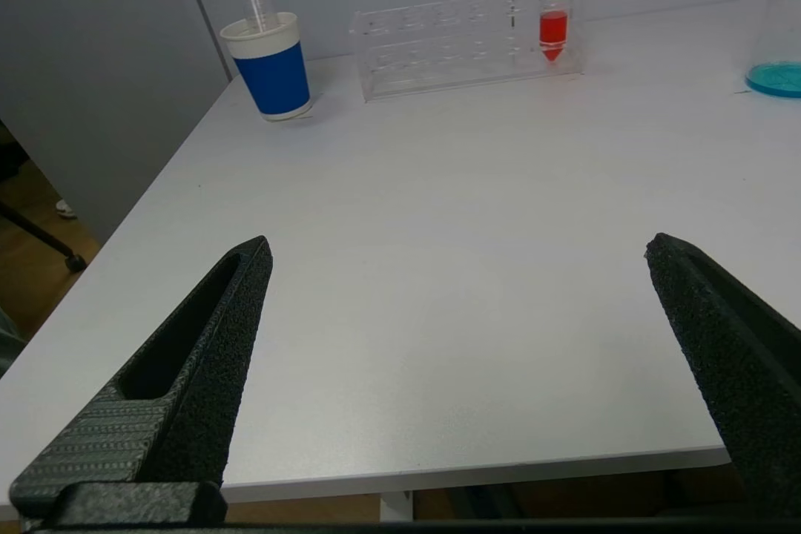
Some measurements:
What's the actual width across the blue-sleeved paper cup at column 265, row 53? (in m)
0.065m

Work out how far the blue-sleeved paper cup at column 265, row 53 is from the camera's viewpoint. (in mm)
476mm

